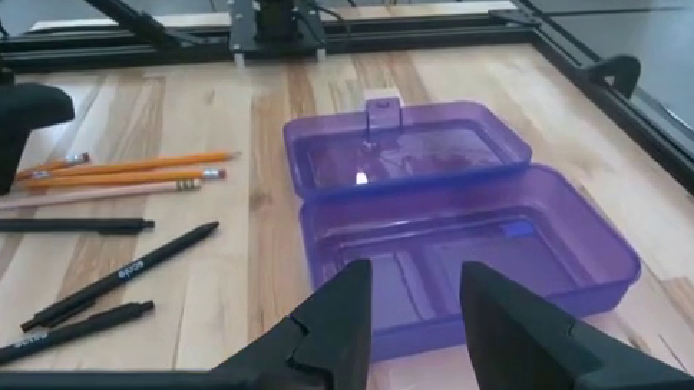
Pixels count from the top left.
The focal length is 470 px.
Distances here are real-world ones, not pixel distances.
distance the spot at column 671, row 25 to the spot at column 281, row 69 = 349 centimeters
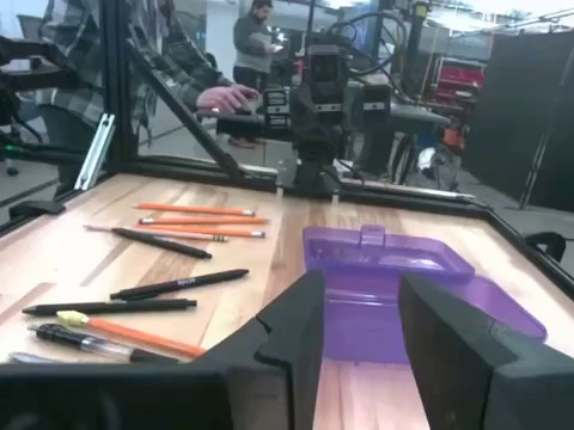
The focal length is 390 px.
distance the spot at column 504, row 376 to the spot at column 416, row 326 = 3 centimeters
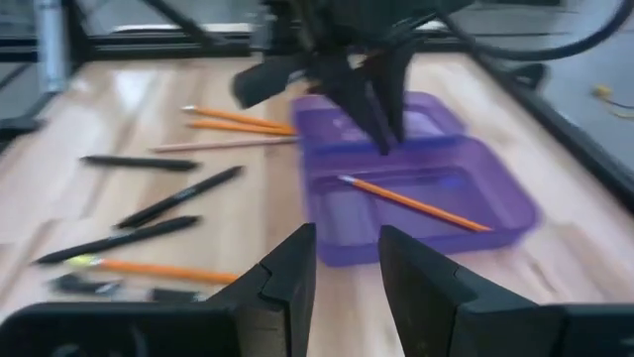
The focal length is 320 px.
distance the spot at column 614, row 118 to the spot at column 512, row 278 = 264 centimeters
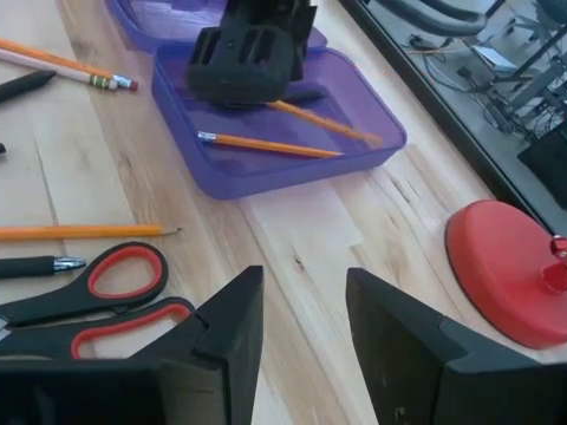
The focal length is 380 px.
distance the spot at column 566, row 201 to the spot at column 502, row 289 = 257 centimeters
